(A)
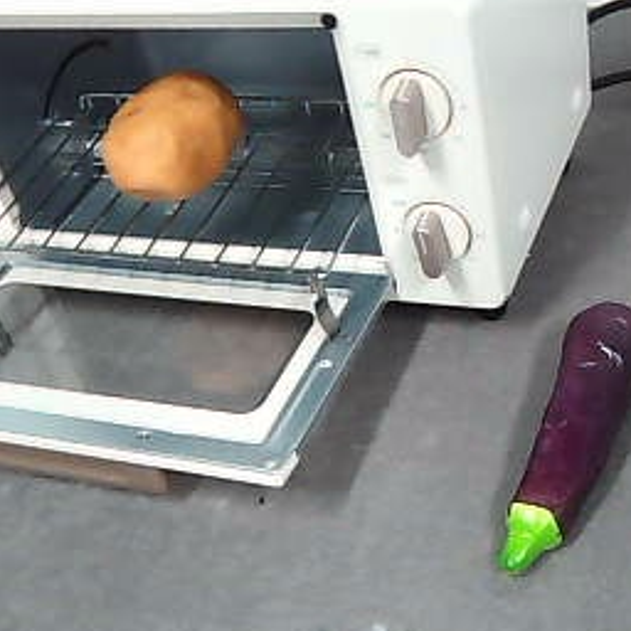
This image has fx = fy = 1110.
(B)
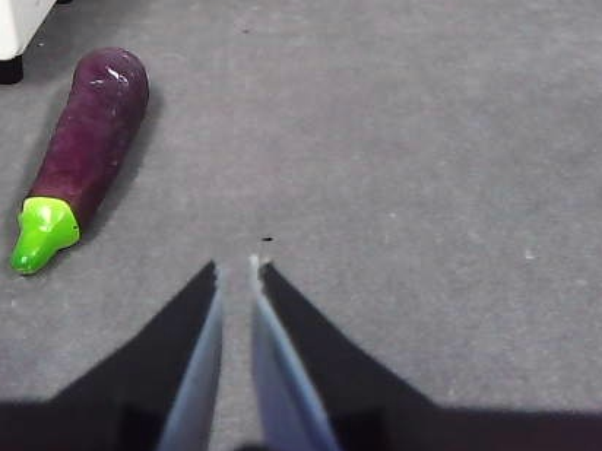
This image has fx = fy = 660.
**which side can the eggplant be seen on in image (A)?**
right

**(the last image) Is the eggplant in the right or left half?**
left

